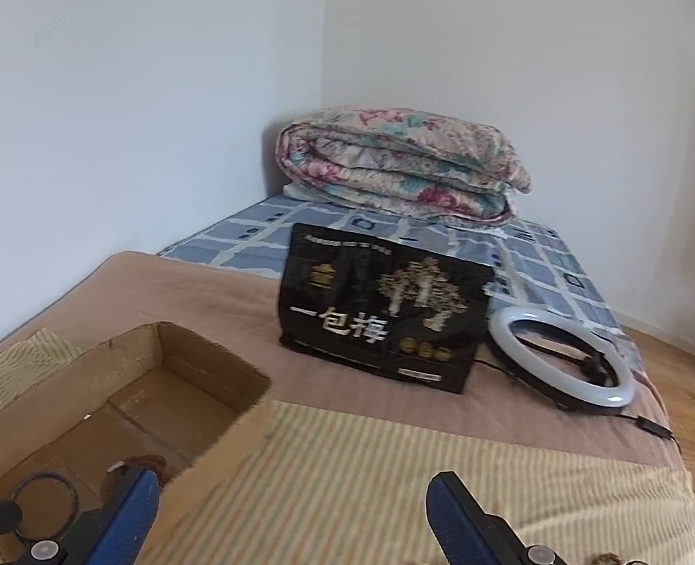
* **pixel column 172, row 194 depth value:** 80 cm
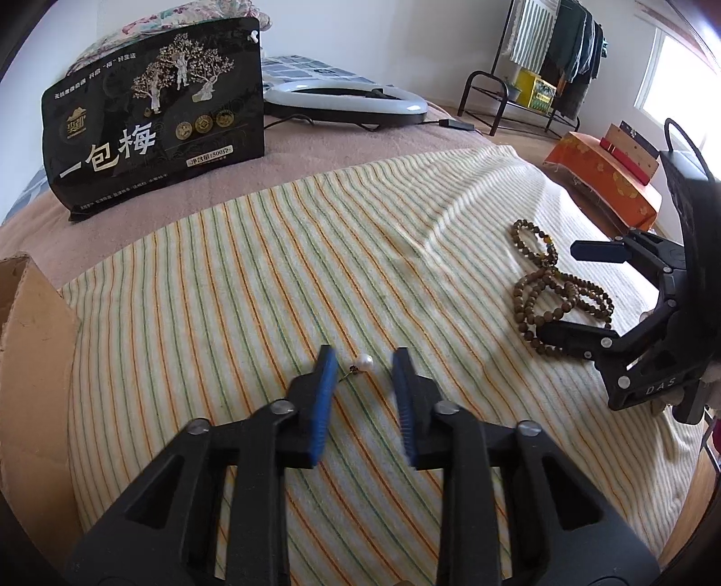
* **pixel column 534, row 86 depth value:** 128 cm
